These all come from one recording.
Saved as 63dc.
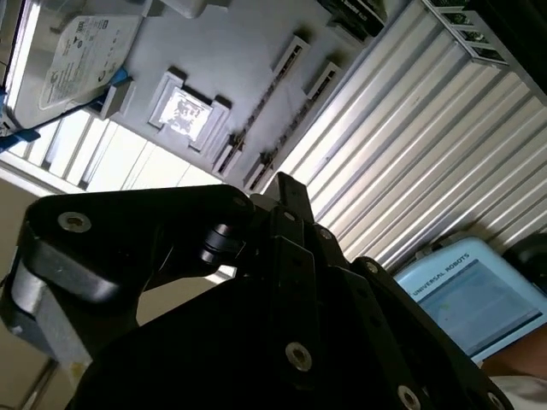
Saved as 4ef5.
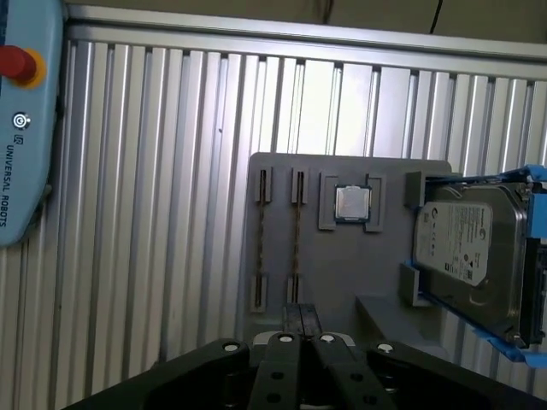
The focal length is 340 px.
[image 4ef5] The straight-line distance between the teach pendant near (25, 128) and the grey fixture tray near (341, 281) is 34 centimeters.
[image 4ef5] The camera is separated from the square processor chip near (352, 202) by 33 centimeters.
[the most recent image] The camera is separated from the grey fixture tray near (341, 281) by 35 centimeters.
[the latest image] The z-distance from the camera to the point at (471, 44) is 34 centimeters.
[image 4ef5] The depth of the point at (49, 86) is 32 centimeters.
